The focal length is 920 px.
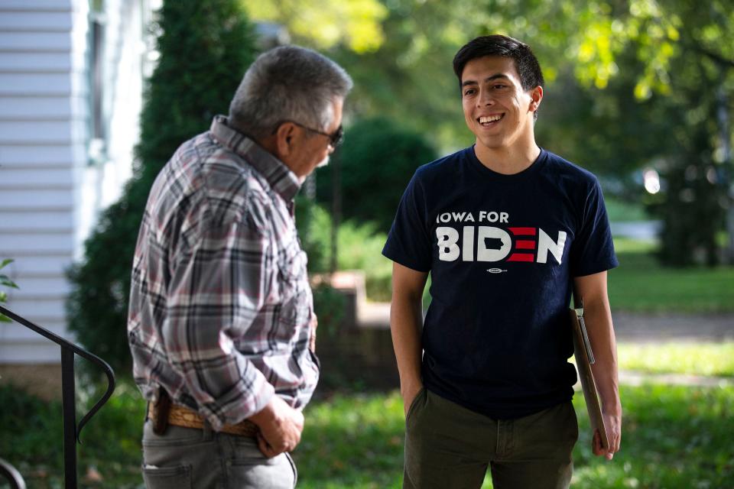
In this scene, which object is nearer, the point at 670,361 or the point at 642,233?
the point at 670,361

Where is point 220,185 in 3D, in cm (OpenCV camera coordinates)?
(-36, -15, 227)

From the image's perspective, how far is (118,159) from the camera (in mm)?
8797

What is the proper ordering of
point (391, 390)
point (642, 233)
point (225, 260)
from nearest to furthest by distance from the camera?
point (225, 260), point (391, 390), point (642, 233)

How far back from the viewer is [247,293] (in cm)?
225

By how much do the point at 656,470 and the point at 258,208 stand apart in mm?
4157

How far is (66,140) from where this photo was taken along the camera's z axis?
714 cm

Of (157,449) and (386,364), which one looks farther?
(386,364)

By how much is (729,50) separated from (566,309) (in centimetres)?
1075

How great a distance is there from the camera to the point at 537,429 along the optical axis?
292 cm

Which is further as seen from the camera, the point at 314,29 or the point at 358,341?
the point at 314,29

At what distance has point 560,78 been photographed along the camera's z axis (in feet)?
88.9

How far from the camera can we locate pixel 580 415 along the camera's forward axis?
286 inches

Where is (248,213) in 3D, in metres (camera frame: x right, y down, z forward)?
(-0.29, -0.08, 2.27)

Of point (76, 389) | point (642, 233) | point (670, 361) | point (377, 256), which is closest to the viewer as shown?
point (76, 389)

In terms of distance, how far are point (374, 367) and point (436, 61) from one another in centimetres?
2055

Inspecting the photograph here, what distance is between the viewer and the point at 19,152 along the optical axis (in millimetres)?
7129

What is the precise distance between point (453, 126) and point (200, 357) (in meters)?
29.6

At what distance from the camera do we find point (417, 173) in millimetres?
3070

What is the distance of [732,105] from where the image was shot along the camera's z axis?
23359 millimetres

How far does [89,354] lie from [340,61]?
73.6 ft

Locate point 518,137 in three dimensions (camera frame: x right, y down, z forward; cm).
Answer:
(50, -35, 300)

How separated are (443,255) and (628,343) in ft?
33.6
